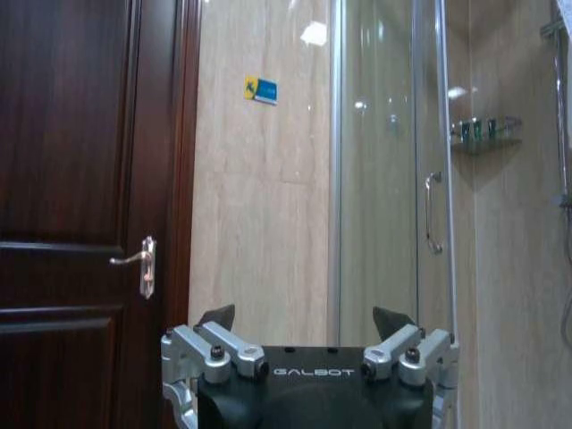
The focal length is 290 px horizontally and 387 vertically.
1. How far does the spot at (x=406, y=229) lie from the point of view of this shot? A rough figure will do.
The camera is 80cm from the spot at (x=406, y=229).
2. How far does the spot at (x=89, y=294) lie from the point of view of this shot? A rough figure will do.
The camera is 86cm from the spot at (x=89, y=294).
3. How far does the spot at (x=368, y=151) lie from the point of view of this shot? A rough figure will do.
The camera is 101cm from the spot at (x=368, y=151).
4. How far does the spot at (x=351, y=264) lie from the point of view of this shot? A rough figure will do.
The camera is 103cm from the spot at (x=351, y=264).
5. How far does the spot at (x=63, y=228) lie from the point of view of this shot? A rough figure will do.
The camera is 84cm from the spot at (x=63, y=228).
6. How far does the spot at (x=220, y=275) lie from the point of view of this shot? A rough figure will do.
The camera is 92cm from the spot at (x=220, y=275).
